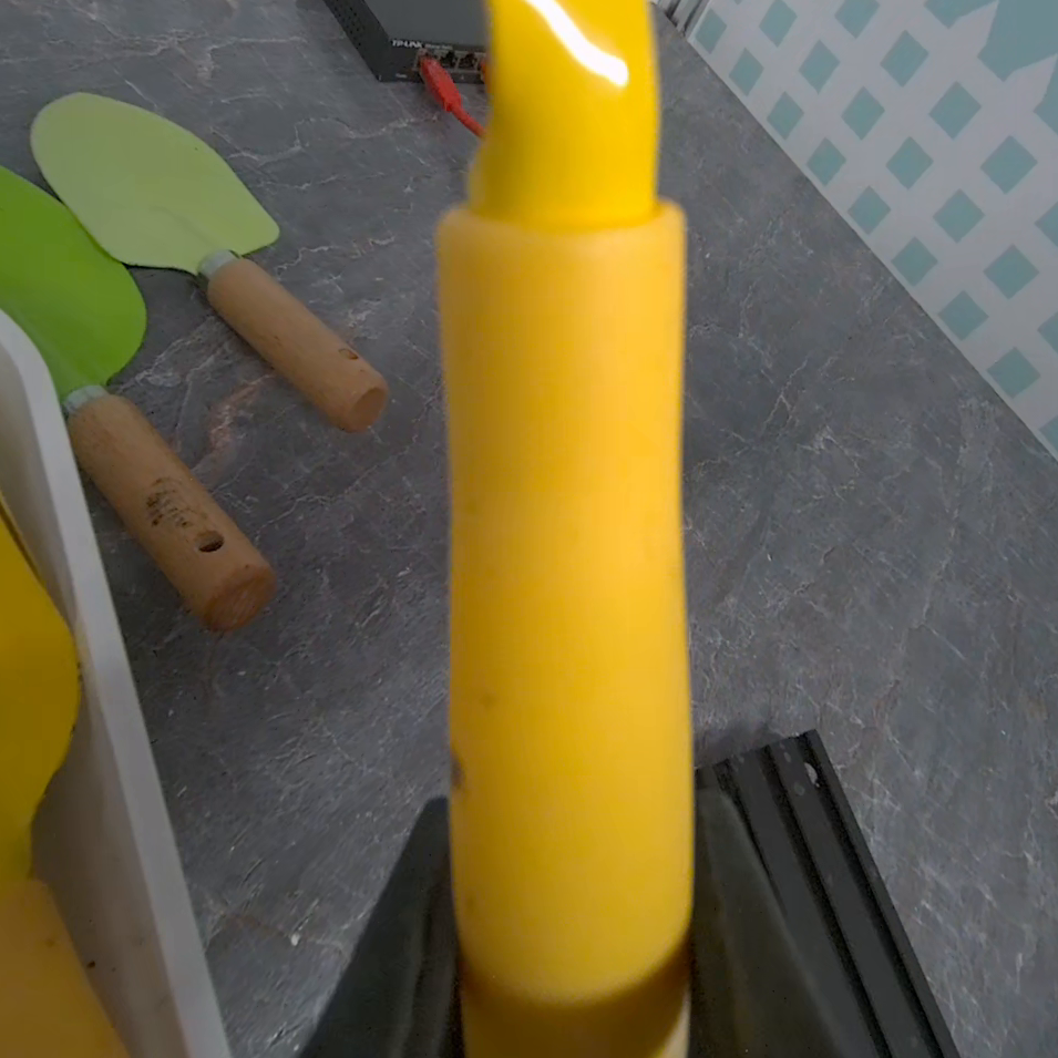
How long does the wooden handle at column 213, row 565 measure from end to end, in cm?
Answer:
approximately 8 cm
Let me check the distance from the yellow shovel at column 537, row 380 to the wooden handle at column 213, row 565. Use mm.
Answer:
approximately 182 mm
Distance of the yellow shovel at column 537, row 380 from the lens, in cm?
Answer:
approximately 5 cm
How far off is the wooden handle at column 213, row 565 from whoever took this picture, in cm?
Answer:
approximately 20 cm
